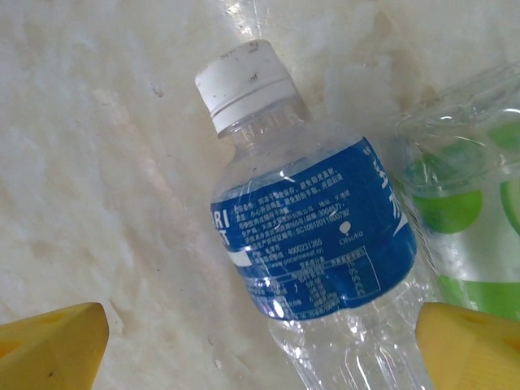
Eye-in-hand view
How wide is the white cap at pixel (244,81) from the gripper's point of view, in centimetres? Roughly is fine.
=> It's about 3 centimetres across.
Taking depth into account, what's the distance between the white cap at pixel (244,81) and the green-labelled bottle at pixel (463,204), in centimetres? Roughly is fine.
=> Just about 8 centimetres.
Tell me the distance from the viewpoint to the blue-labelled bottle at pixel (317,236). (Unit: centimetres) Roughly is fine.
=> 9 centimetres from the camera.
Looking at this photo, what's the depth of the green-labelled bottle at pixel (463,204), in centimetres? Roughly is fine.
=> That's 9 centimetres.
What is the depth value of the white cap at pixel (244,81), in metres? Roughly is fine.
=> Roughly 0.10 metres from the viewpoint.
